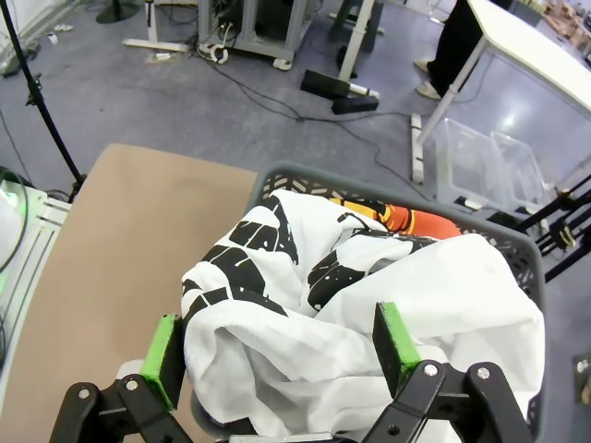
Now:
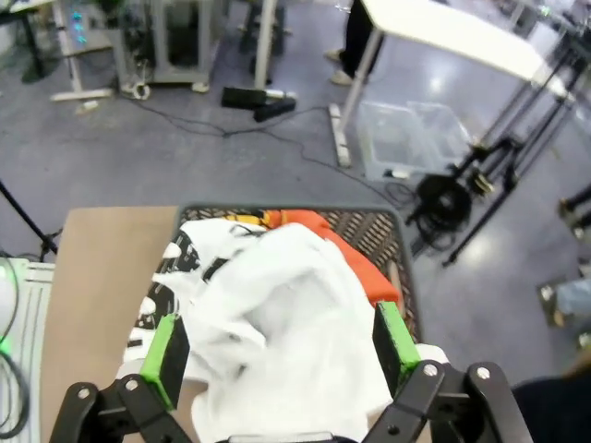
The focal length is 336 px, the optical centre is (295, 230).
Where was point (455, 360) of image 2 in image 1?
hidden
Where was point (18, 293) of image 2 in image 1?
[24, 229]
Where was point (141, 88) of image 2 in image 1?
[220, 51]
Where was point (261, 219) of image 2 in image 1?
[380, 214]
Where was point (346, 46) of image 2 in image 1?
[436, 59]
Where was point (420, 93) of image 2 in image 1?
[498, 125]
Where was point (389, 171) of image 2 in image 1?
[462, 198]
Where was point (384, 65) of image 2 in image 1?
[471, 88]
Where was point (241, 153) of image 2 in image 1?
[312, 141]
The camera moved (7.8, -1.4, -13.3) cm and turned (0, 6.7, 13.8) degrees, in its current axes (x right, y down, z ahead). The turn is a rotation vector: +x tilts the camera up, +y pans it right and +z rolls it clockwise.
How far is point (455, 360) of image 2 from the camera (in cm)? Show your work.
In image 1: hidden, so can't triangulate
Depth ≈ 135.8 cm
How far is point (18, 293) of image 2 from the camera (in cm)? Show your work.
In image 1: (24, 229)
Lens distortion: too large to triangulate
Depth ≈ 53.5 cm
